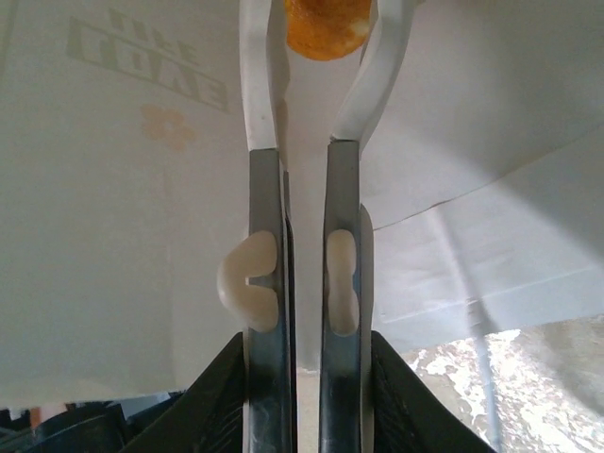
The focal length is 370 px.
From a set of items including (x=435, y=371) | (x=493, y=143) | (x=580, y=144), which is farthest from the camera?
(x=435, y=371)

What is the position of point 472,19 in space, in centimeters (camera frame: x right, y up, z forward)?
(7.1, 8.5, 15.2)

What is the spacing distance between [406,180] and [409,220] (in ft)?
0.063

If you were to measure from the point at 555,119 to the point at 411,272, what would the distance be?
0.088m

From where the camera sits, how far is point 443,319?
6.83 inches

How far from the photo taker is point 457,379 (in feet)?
0.561

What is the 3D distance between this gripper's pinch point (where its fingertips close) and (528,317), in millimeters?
104

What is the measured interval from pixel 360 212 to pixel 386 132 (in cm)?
11.4

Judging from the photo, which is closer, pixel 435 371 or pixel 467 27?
pixel 467 27

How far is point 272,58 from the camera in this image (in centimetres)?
8.1

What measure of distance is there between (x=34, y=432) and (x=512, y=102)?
1.118ft

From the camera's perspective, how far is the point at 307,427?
0.805 ft

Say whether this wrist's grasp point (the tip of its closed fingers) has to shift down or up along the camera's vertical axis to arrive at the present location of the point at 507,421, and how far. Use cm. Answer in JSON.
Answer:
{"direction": "down", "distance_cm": 5.2}

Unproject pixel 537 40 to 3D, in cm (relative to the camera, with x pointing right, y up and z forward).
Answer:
(8.8, 6.9, 13.7)

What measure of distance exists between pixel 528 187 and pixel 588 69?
0.044 m

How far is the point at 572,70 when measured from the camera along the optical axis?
0.131 meters

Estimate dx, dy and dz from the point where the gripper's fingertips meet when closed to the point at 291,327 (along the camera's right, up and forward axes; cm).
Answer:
(-0.4, 1.0, -1.7)

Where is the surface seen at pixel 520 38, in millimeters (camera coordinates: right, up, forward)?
(84, 72, 141)

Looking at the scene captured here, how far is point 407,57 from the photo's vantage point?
173 mm

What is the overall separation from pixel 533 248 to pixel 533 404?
0.064 meters

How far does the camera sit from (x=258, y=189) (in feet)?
0.276

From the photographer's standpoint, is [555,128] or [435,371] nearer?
[555,128]

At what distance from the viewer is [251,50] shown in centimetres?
8.0

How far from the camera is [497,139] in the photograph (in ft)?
0.491

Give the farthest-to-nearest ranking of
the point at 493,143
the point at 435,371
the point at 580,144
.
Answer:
the point at 435,371, the point at 493,143, the point at 580,144

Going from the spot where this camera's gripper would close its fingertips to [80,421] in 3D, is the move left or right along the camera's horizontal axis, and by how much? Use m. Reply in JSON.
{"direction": "left", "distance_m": 0.154}
